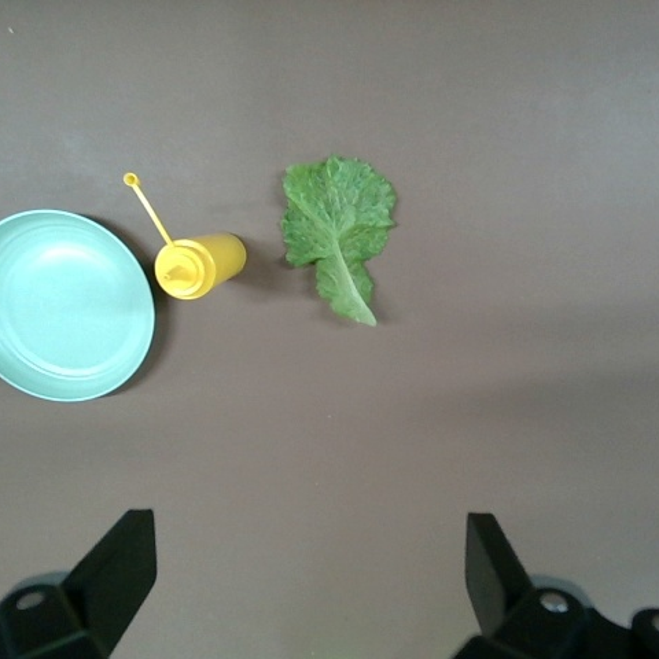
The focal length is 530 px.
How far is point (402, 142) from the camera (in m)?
0.528
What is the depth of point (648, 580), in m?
0.632
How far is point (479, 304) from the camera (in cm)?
56.3
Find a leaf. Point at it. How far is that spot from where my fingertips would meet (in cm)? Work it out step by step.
Where the fingertips would meet: pixel (315, 525), depth ≈ 16.4 cm
Leaf: pixel (337, 223), depth ≈ 52.5 cm
Ahead = object depth - fingertip depth = 52.5 - 16.4 = 36.1 cm
Right of the fingertips ≈ -0.3 cm
Down from the fingertips ≈ -16.7 cm
Straight-line distance = √(ahead² + right² + down²) = √(36.1² + (-0.3)² + (-16.7)²) = 39.8 cm
